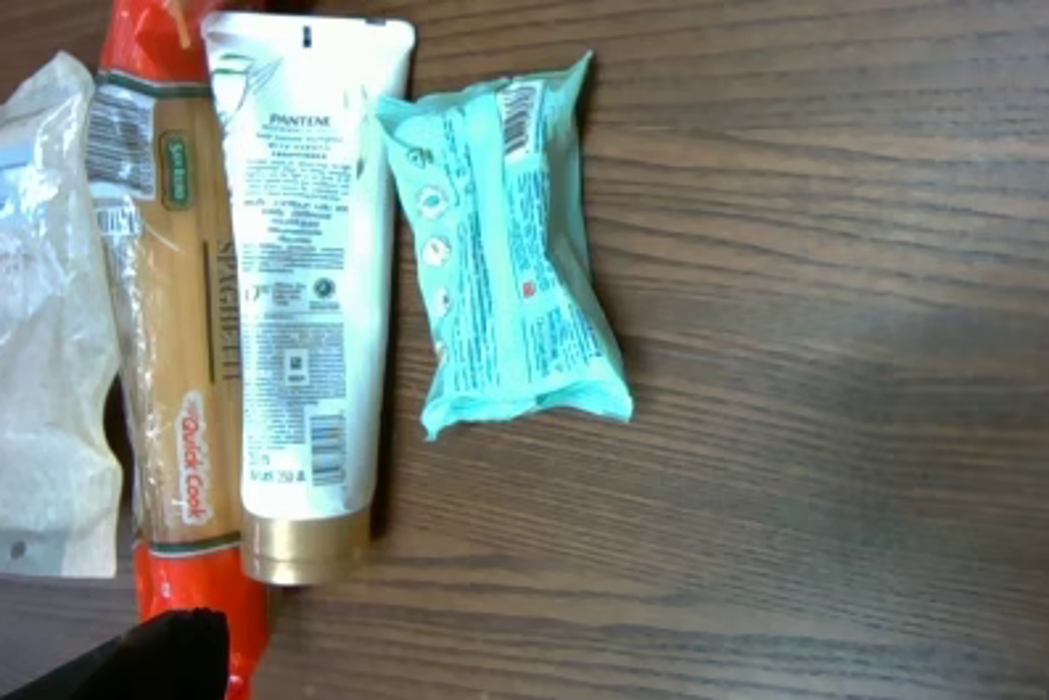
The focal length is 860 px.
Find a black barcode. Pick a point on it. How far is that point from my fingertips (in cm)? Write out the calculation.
Where the fingertips would meet: at (629, 659), depth ≈ 9.5 cm
Black barcode: at (120, 120), depth ≈ 31.1 cm
Forward = object depth − fingertip depth = 31.1 − 9.5 = 21.6 cm
Right of the fingertips ≈ -18.7 cm
Down from the fingertips ≈ -11.7 cm
Straight-line distance = √(forward² + right² + down²) = √(21.6² + (-18.7)² + (-11.7)²) = 30.9 cm
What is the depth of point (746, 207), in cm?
29.3
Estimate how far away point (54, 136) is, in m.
0.382
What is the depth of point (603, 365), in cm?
28.4
